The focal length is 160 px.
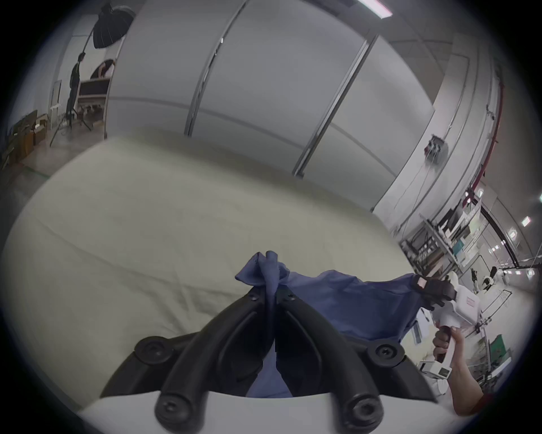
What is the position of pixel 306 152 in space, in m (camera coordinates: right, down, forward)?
(0.307, -0.569, 1.313)

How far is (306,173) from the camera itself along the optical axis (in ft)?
4.67

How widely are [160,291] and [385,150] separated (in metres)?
1.97

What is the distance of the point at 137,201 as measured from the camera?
13.00 inches

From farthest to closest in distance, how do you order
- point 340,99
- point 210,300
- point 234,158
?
point 340,99
point 234,158
point 210,300

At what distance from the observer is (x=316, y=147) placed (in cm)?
127.1

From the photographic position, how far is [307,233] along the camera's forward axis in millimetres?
568

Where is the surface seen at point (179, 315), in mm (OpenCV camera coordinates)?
(-161, 172, 218)

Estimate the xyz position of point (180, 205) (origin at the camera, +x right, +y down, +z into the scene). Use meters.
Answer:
(-0.250, -0.034, 0.398)

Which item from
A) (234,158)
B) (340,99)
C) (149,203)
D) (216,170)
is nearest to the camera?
(149,203)

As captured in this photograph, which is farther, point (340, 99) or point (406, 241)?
point (406, 241)

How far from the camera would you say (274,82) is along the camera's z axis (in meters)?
0.91

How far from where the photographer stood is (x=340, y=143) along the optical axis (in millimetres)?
1256

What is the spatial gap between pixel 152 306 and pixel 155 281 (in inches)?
1.92

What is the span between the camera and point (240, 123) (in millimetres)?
1096

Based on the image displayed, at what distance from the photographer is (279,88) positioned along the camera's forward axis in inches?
37.04

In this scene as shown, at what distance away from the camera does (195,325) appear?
21.9 cm

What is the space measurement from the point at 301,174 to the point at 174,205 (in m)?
1.23

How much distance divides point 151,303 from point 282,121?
1.33 metres

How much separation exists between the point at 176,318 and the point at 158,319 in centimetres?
3.4

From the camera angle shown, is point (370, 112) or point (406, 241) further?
point (406, 241)

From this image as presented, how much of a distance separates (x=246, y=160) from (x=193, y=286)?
2.364 feet

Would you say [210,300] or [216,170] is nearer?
[210,300]
